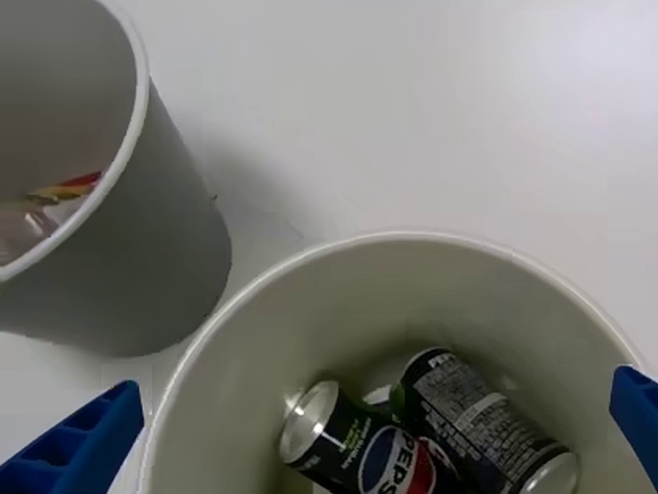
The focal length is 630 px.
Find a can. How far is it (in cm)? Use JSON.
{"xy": [521, 474], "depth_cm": 31.1}
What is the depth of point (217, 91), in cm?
60.0
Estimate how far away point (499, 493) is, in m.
0.314
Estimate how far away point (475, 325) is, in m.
0.339
